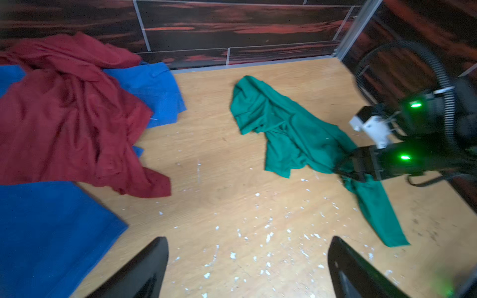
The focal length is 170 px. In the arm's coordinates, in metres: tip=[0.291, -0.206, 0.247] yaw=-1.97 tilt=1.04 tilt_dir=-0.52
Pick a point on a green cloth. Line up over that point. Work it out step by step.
Green cloth: pixel (305, 141)
Spot straight below the gripper: (212, 257)
Error right in the picture ≈ 0.218 m
Error up in the picture ≈ 0.240 m
Picture right, in the arm's axes = (cos(yaw), sin(yaw)) = (cos(-1.97), sin(-1.97)) = (-0.389, -0.921)
Picture up, in the arm's axes = (-sin(yaw), cos(yaw)) = (0.921, -0.389)
Move = error right * picture right + error up * picture up = 0.218 * (-0.389, -0.921) + 0.240 * (0.921, -0.389) = (0.136, -0.294) m
New position = tip + move = (0.291, -0.206) + (0.136, -0.294) = (0.427, -0.500) m
Length of the move = sqrt(0.136^2 + (-0.294)^2) = 0.324 m
Lined up already (within 0.02 m)? 0.324 >= 0.02, so no
